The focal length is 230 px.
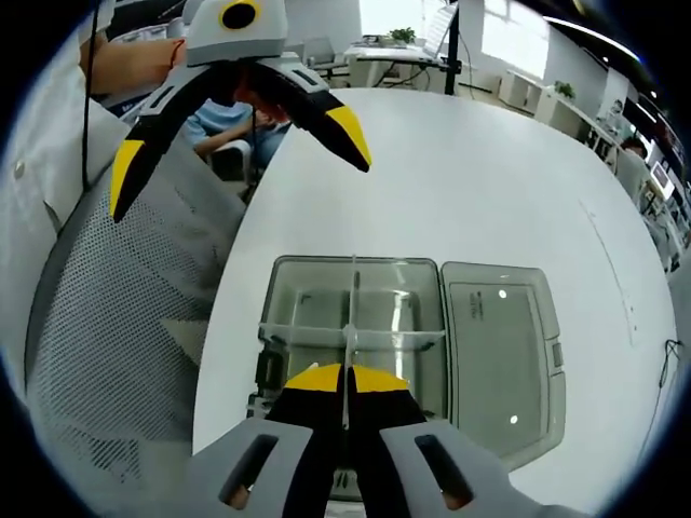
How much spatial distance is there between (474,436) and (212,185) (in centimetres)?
34.2

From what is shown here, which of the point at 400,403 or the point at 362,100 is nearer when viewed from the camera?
the point at 400,403

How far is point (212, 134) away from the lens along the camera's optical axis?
29.28 inches

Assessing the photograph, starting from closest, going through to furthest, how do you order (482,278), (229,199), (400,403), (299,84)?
(400,403) → (299,84) → (482,278) → (229,199)

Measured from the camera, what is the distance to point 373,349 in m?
0.164

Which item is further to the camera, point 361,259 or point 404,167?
point 404,167

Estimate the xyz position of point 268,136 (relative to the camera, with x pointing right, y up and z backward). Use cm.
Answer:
(-33.8, 55.4, -83.9)

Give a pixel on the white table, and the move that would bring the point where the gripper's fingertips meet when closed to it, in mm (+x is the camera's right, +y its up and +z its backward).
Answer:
(464, 174), offset (165, 190, -151)

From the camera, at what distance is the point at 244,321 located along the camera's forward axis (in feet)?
0.611

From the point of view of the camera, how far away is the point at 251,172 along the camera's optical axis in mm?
865

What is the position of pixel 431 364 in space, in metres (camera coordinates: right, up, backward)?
(0.059, -0.070, -0.140)

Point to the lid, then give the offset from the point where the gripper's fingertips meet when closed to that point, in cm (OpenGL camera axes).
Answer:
(502, 357), offset (11.2, -0.8, -0.4)

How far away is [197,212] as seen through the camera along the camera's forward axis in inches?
8.24

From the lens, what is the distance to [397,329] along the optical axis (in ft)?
0.569

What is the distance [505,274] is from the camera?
0.158 meters

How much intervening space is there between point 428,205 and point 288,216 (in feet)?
0.523

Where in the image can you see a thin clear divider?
(357,295)

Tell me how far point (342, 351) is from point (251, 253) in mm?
139

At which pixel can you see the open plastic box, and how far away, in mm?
(303,297), 193 mm

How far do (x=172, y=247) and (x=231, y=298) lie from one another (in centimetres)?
8.5

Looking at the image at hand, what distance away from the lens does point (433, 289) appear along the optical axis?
0.154m
